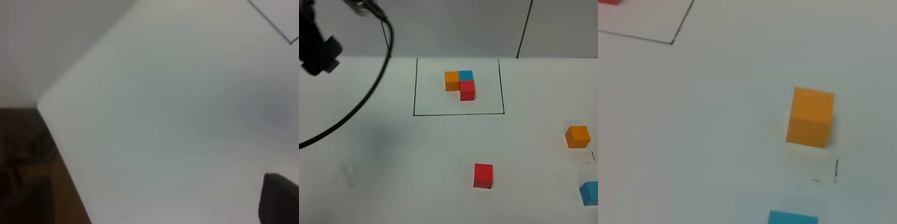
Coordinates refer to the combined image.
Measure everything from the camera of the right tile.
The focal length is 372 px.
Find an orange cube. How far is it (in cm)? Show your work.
Position in the image: (810, 117)
Endpoints: (807, 145), (816, 90)
Size in pixels = sqrt((816 - 807)^2 + (145 - 90)^2) = 56 px
Actual size: about 6.5 cm
Distance = focal length * actual size / size in pixels = 372 * 6.5 / 56 = 43.2 cm
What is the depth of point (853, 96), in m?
0.510
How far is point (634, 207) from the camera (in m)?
0.372
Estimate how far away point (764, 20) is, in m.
0.592
